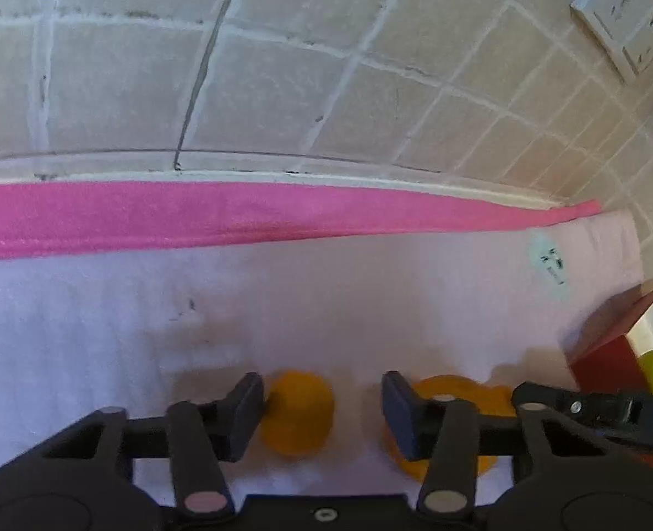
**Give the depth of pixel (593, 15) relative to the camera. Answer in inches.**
Around 8.2 inches

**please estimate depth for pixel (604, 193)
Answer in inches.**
Around 18.1 inches

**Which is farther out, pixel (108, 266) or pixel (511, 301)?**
Pixel (511, 301)

